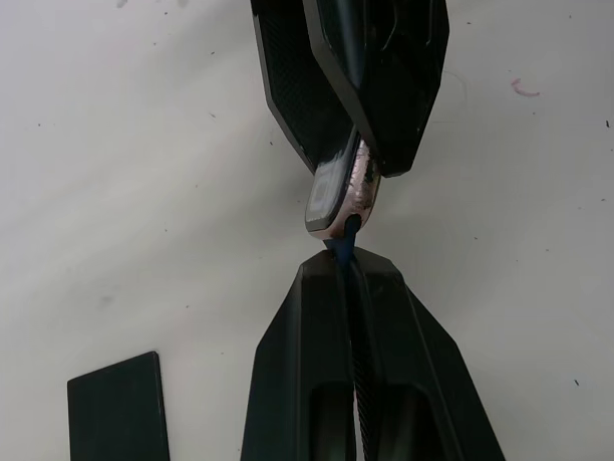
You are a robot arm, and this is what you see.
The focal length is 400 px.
**i need the depth for the point at (x=353, y=97)
(Unit: cm)**
7.8 cm.

**ok so the point at (x=402, y=160) and the point at (x=331, y=312), which one is further away from the camera in this shot**
The point at (x=402, y=160).

**What's the z-distance of the point at (x=364, y=108) from the camera, in cm?**
7.7 cm.

**From the camera, how far is the point at (x=145, y=365), in cm?**
18.7 cm.

**Depth of the point at (x=167, y=405) from the viewer, in cm?**
18.0 cm.

